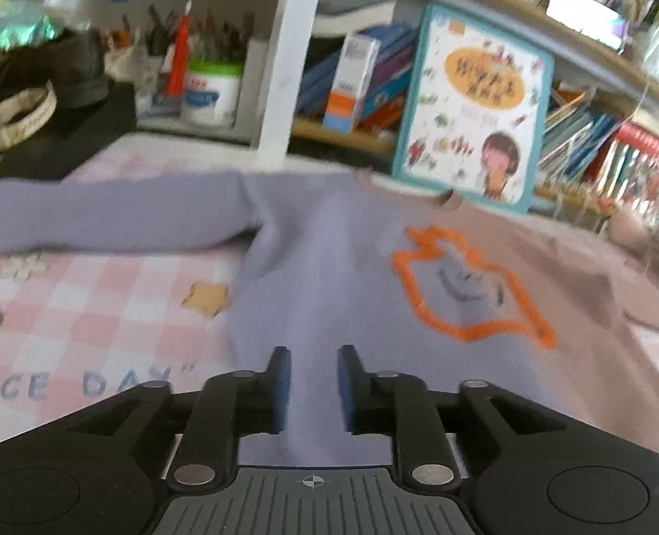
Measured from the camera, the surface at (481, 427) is 75 mm away.
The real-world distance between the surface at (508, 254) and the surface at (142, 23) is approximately 709 mm.
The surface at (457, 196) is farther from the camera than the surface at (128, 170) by 114 mm.
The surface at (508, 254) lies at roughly 421 mm from the camera.
